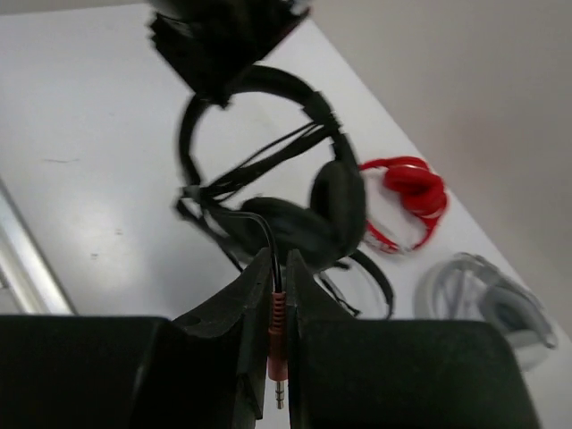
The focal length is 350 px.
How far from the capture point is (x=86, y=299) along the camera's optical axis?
402 millimetres

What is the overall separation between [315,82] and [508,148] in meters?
0.396

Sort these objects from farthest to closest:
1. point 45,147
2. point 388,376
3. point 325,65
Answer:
point 325,65, point 45,147, point 388,376

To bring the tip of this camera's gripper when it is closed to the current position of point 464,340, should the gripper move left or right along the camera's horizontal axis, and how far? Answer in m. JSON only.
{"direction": "right", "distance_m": 0.022}

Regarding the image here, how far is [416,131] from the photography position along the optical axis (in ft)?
2.507

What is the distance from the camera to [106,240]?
17.27 inches

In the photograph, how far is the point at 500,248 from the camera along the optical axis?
0.735 metres

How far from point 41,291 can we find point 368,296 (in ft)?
1.438

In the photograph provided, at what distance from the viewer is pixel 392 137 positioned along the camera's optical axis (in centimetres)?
76.2

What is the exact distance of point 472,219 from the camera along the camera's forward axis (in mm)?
748

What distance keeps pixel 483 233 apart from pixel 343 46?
0.519 meters

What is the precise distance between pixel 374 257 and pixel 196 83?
17.50 inches

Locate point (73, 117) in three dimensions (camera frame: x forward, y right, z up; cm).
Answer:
(49.0, -31.1, 13.3)

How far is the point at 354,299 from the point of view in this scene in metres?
0.545

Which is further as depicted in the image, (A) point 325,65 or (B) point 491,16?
(A) point 325,65

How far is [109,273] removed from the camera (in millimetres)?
424

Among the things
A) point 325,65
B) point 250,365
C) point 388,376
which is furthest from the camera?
point 325,65

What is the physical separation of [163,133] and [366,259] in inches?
14.64

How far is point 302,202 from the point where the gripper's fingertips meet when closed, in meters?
0.439

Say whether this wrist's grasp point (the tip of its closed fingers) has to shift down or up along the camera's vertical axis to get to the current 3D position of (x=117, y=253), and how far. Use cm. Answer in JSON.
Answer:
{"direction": "down", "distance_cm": 3.3}

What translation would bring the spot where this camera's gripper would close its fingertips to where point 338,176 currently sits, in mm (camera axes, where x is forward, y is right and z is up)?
(156, 44, 50)

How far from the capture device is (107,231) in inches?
17.45

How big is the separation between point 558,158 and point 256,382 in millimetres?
702

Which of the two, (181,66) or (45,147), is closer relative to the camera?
(181,66)

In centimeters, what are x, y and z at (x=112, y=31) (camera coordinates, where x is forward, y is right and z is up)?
(57.9, -30.3, 30.1)

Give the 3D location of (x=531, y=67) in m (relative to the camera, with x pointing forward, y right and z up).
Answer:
(0.566, 0.388, 0.236)

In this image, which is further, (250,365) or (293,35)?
(293,35)
